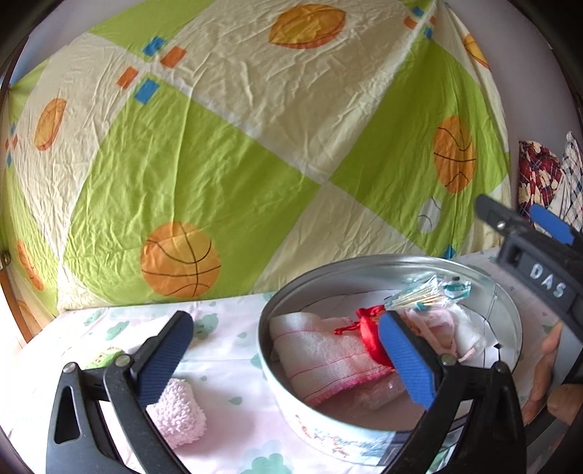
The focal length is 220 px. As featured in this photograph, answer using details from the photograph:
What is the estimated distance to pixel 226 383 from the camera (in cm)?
20.3

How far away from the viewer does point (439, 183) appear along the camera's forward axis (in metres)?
0.342

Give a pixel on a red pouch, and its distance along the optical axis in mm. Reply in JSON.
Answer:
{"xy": [368, 339], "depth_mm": 163}

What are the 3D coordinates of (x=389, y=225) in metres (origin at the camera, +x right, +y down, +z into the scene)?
(0.190, -0.044, 0.372)

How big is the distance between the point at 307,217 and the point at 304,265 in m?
0.086

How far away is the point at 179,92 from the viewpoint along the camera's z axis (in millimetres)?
248

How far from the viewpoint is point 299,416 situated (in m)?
0.117

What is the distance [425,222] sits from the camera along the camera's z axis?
36.8cm

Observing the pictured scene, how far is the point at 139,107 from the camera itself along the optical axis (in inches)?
9.62

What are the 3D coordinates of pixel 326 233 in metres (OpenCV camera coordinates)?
(0.069, -0.027, 0.370)

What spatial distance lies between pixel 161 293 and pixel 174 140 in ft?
0.879

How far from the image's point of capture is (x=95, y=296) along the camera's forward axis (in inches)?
13.75

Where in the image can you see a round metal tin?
[508,328]

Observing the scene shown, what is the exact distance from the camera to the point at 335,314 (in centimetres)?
29.2

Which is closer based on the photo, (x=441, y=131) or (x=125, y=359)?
(x=125, y=359)

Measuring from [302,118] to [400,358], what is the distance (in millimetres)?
316

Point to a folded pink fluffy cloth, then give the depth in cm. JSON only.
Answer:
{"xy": [179, 412], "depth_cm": 13.5}

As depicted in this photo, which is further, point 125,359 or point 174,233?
point 174,233

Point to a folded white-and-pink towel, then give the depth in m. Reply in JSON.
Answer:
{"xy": [321, 350], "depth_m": 0.179}

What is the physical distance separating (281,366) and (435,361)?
0.148 meters

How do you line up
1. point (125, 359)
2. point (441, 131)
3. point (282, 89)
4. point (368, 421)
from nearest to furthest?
point (125, 359)
point (368, 421)
point (282, 89)
point (441, 131)
